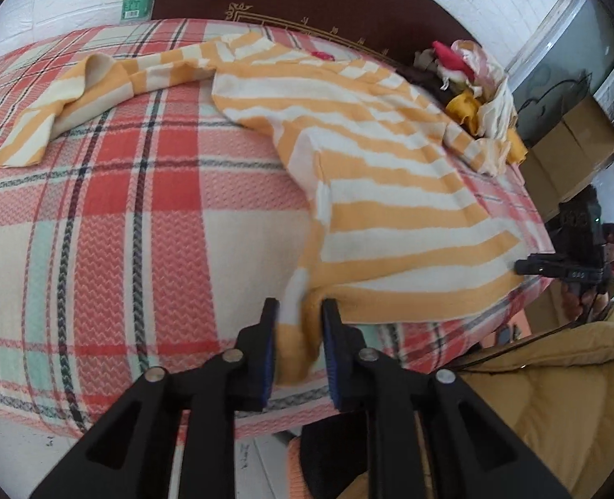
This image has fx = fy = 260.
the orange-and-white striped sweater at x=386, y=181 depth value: 22cm.
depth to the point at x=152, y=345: 11cm.
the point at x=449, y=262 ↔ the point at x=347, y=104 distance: 21cm.
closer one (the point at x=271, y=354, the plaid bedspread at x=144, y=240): The point at x=271, y=354.
